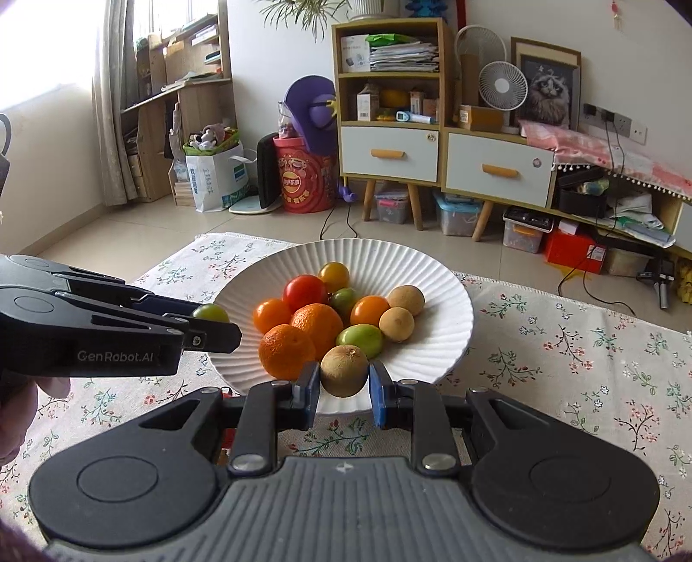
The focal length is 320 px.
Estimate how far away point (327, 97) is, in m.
1.073
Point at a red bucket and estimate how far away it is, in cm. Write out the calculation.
Position in the image: (308, 190)
Edge pixels: (281, 177), (332, 169)
Apparent size = √((332 - 281)² + (177 - 169)²) = 52 px
Physical size ≈ 22.0 cm
Distance from the camera = focal length × physical size / apparent size = 320 × 22.0 / 52 = 135.4 cm
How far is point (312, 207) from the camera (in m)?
1.341
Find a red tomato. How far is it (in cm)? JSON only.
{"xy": [301, 291], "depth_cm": 25.5}
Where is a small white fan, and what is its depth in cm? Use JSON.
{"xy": [503, 86], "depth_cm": 81.1}
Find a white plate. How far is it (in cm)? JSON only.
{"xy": [380, 266], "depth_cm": 30.3}
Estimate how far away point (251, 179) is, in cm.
156.0
